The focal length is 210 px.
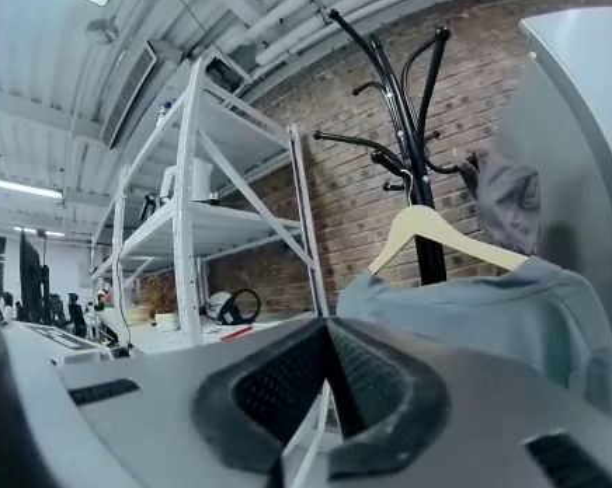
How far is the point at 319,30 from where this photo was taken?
0.863 m

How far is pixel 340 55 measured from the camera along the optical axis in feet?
3.348

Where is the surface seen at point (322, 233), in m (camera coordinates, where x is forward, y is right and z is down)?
(1.071, 0.081, -0.052)

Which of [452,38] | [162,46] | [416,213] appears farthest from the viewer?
[162,46]

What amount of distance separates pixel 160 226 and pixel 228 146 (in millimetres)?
573

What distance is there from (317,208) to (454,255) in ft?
2.232

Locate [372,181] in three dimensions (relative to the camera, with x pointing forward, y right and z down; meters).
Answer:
(0.923, 0.309, -0.288)

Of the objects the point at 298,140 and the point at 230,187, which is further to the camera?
the point at 230,187

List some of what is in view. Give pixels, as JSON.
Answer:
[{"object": "garment", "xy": [506, 312]}]

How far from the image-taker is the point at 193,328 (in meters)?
0.475

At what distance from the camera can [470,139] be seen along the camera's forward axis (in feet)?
2.191

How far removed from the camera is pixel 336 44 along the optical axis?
1.027 m

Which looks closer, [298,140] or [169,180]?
[169,180]

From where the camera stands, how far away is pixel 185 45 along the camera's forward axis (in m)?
1.112

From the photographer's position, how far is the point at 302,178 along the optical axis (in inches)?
40.65

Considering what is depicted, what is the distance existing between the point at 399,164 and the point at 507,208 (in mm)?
218

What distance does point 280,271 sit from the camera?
1232 mm

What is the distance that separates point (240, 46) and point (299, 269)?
1.450m
